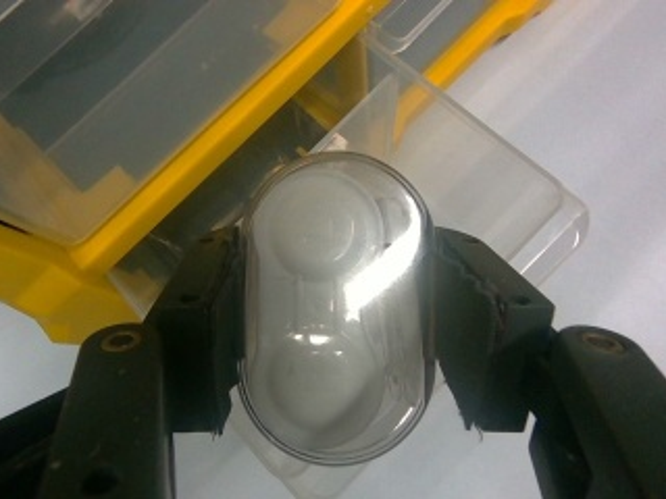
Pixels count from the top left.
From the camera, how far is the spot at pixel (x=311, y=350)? around 7.9 cm
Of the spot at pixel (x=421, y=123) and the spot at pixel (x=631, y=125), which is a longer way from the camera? the spot at pixel (x=631, y=125)
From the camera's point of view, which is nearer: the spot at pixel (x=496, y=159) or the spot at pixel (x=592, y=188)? the spot at pixel (x=496, y=159)
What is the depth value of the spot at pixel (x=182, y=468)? around 22.2 cm
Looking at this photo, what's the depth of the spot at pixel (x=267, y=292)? around 8.4 cm
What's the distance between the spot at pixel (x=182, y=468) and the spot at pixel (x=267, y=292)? around 18.5 cm
